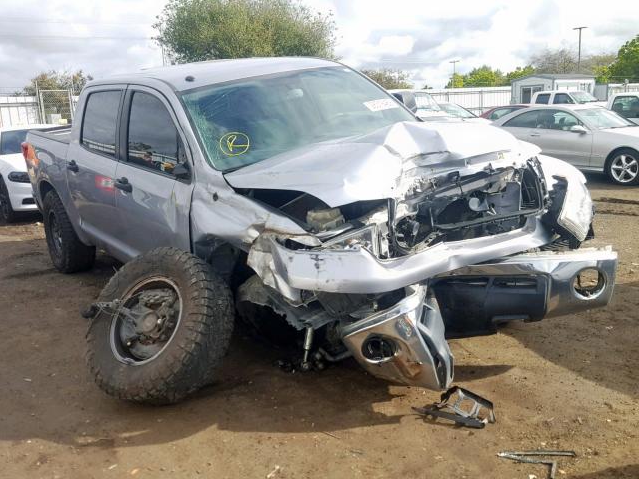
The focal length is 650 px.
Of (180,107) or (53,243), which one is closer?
(180,107)

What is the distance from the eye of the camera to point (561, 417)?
3.47 meters

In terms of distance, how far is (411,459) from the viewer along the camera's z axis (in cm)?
313

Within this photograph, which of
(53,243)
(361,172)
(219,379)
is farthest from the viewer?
(53,243)

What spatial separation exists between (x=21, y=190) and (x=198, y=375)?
25.7ft

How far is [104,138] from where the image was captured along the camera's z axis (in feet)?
17.4

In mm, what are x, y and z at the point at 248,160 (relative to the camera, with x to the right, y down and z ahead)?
(-451, -501, 4128)

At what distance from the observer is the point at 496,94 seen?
35.3 metres

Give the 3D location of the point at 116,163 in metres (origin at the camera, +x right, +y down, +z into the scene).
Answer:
(-1.55, -0.58, 4.98)

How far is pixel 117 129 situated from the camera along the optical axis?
505cm

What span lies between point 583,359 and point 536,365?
0.32 meters

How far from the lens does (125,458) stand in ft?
10.8

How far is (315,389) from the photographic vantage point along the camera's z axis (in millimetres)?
3913

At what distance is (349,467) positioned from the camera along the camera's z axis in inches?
122

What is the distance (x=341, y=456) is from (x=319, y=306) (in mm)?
783

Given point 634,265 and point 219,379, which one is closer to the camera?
point 219,379

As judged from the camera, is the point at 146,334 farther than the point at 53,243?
No

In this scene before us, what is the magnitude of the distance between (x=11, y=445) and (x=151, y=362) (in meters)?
0.84

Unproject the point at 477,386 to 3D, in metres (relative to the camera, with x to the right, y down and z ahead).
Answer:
(0.94, 0.88, 3.89)

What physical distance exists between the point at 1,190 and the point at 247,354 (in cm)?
786

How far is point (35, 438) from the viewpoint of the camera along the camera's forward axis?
354 cm

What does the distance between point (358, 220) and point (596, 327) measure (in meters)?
2.35

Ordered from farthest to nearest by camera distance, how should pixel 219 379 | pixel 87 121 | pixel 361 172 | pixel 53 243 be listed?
1. pixel 53 243
2. pixel 87 121
3. pixel 219 379
4. pixel 361 172
